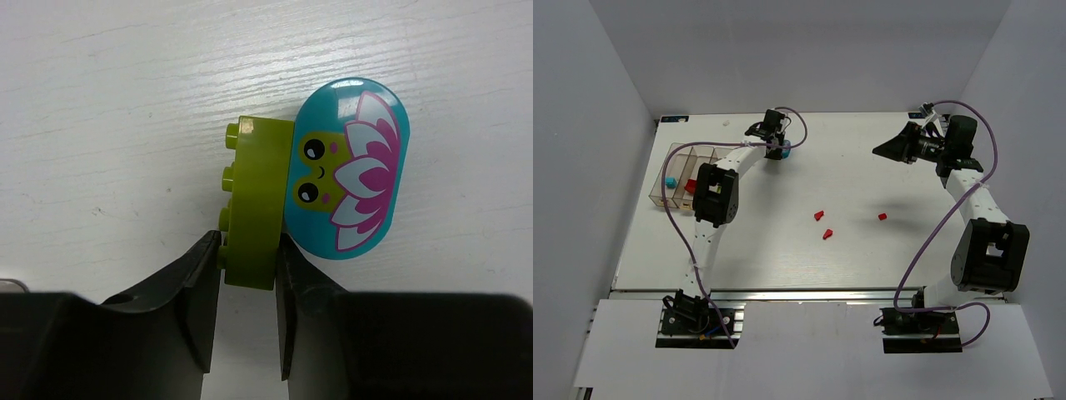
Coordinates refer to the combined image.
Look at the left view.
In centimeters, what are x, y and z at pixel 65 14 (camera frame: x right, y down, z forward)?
(-8.4, -8.1, 13.9)

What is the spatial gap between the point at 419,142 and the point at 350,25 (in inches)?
2.18

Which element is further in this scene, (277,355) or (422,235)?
(277,355)

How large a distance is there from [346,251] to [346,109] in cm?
5.0

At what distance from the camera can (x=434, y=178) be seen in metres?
0.14

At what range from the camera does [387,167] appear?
110 mm

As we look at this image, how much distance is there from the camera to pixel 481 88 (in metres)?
0.13

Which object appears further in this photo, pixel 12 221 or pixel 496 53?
pixel 12 221

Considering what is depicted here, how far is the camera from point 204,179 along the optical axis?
0.15m

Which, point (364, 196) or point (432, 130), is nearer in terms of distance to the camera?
point (364, 196)

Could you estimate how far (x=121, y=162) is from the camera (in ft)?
0.50

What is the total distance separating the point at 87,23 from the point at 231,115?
74mm

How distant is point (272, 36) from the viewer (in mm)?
133

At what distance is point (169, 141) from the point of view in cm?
14.8

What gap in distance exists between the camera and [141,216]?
0.16m

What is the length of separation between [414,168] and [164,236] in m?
0.12

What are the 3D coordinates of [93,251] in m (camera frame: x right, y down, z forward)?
(-0.084, 0.024, 0.165)
